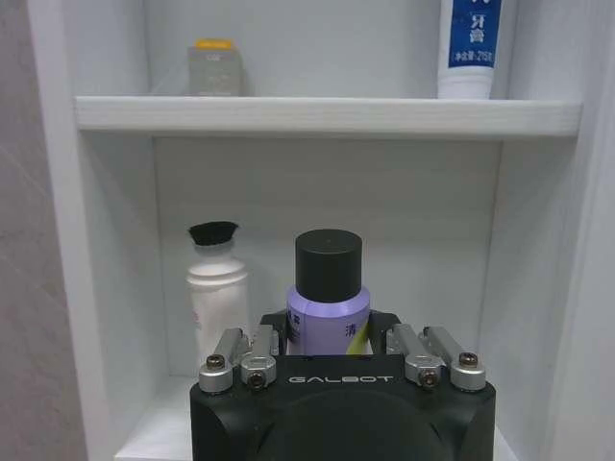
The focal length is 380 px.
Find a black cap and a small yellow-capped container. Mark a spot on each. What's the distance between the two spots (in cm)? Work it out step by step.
Black cap: at (213, 233), depth ≈ 23.7 cm
Small yellow-capped container: at (212, 67), depth ≈ 24.8 cm
Offset across the image ≈ 11.0 cm
Depth offset = 24.8 − 23.7 = 1.1 cm
Distance = √(offset across the image² + depth offset²) = √(11.0² + 1.1²) = 11.1 cm
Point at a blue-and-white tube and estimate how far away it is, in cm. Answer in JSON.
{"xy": [470, 43], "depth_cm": 22.5}
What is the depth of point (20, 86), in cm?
29.0
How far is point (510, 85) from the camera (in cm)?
26.4
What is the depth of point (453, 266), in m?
0.297
